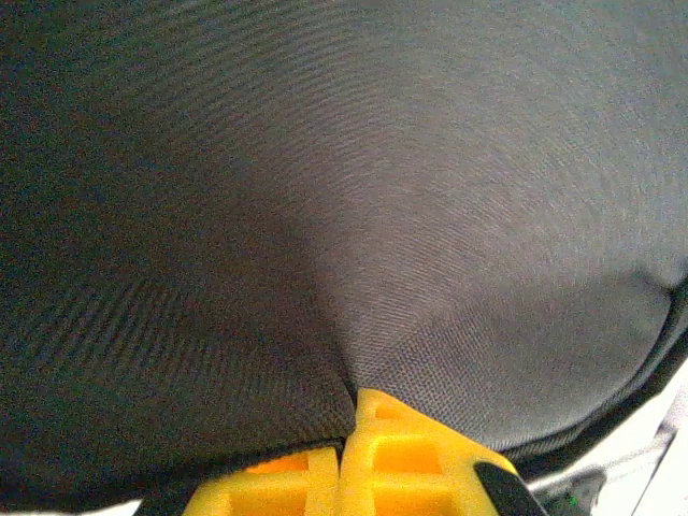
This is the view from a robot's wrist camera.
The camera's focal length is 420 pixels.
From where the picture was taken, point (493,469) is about six centimetres away.
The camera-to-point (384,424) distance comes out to eight centimetres.
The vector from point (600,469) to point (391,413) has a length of fifty-two centimetres.
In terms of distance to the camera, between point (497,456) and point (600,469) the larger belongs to point (600,469).
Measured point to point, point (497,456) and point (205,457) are four centimetres apart.
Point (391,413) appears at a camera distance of eight centimetres.
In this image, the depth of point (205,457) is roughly six centimetres.
